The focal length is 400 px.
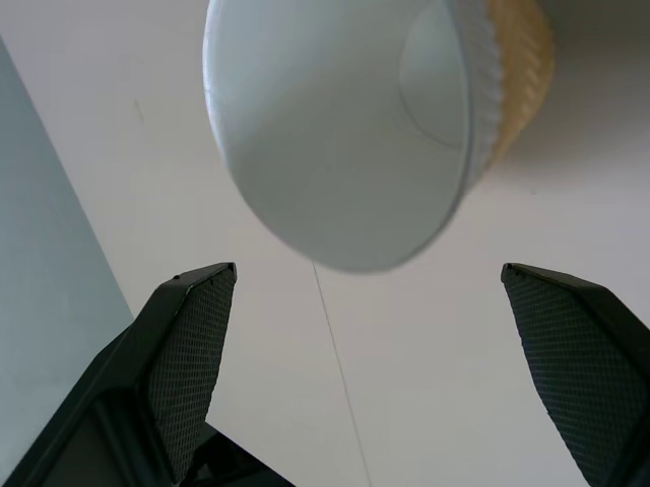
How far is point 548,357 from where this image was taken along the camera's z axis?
8.4 cm

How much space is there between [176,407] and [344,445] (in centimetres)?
37.4

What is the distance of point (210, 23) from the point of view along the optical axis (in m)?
0.111

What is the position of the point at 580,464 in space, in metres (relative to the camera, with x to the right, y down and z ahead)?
(0.047, 0.040, 0.073)

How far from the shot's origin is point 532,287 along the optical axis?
0.090m

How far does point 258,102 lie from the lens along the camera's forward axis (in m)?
0.124

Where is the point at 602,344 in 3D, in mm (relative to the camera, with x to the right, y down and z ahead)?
(47, 17, 67)

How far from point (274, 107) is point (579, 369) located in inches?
4.18

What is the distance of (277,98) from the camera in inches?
4.96

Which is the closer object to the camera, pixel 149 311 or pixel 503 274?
pixel 149 311

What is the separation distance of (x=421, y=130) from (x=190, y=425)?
15.3 centimetres

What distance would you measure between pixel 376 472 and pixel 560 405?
1.154ft

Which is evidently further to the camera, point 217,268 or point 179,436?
point 217,268

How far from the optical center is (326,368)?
0.346 m

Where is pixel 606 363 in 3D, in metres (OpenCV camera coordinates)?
(0.047, 0.020, 0.065)

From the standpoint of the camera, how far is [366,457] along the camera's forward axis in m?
0.377

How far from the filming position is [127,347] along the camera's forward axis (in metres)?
0.062

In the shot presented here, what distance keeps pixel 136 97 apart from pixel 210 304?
1.066ft

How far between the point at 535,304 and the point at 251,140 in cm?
9.1

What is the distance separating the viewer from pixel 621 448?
0.063m

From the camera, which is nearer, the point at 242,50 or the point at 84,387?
the point at 84,387
